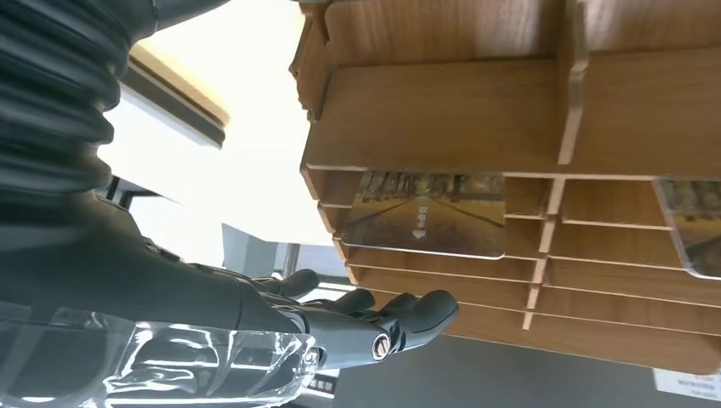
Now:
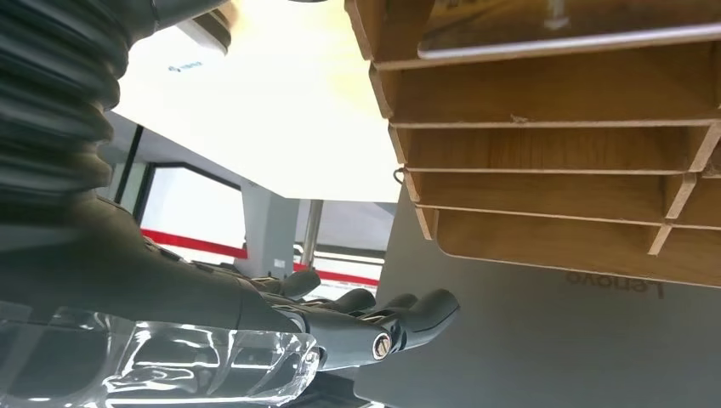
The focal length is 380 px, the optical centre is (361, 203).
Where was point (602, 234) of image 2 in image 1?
[494, 311]
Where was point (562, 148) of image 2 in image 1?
[454, 258]
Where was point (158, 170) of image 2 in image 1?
[135, 197]
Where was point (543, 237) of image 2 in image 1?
hidden
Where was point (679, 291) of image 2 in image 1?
hidden
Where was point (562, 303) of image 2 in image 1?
[487, 354]
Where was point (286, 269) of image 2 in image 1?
hidden
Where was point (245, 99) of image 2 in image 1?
[229, 169]
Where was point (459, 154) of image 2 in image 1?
[386, 256]
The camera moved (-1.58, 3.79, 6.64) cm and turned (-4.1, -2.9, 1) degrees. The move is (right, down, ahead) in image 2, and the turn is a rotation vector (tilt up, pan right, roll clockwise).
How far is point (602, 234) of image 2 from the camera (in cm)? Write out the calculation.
Same point in image 1: (494, 311)
Lens distortion: small
Without the rotation = (494, 311) rotated by (4.1, 2.9, -1) degrees = (515, 281)
Shift in x = 515 - 602 = -87 px
Pixels from centre = 515 - 361 = 154 px
Depth = (focal length × move right - pixels from centre × move ahead) / shift = (380 × (-1.58) - 154 × 6.64) / (-87) = (-600.4 - 1022.56) / (-87) = -1622.96 / (-87) = 18.7 cm
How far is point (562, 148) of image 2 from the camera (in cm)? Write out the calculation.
Same point in image 1: (454, 258)
Lens distortion: small
Without the rotation = (454, 258) rotated by (4.1, 2.9, -1) degrees = (475, 229)
Shift in x = 475 - 562 = -87 px
Pixels from centre = 475 - 361 = 114 px
Depth = (focal length × move right - pixels from centre × move ahead) / shift = (380 × (-1.58) - 114 × 6.64) / (-87) = (-600.4 - 756.96) / (-87) = -1357.36 / (-87) = 15.6 cm
